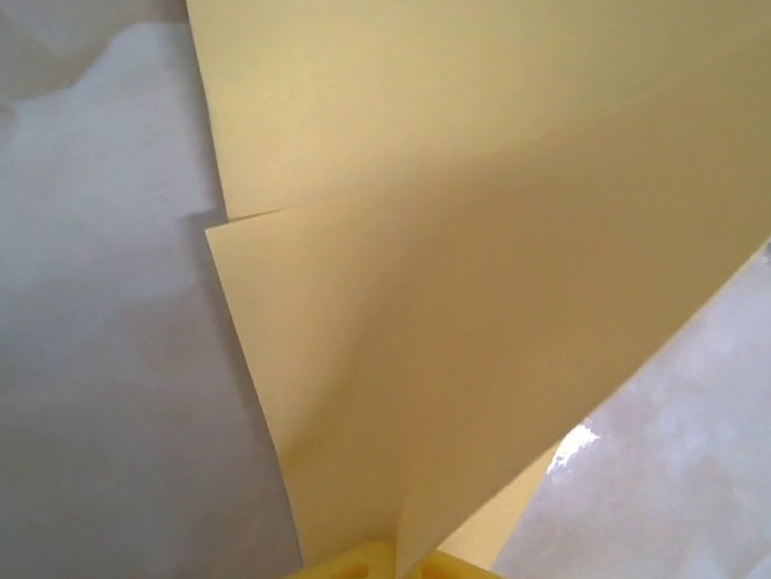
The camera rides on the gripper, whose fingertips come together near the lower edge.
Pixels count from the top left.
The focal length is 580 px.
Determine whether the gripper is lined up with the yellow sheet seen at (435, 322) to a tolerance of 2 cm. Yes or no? no
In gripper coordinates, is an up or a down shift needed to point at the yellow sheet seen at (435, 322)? up
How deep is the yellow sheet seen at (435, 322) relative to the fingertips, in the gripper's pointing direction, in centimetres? 1.6 cm
